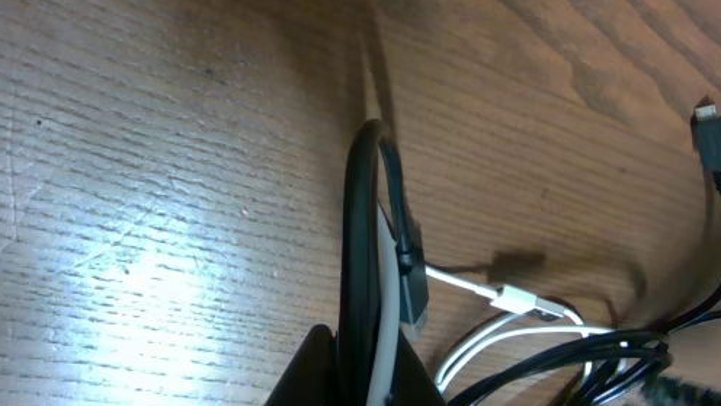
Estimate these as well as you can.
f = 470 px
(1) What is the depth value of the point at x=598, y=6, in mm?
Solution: About 161 mm
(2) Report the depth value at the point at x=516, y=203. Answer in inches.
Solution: About 7.3 in
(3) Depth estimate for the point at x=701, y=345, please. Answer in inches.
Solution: About 10.8 in
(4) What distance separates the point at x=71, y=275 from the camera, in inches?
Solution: About 5.7 in
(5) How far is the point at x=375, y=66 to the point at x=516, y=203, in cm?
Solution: About 8.2 cm
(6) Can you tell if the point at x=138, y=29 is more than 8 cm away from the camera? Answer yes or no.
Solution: Yes
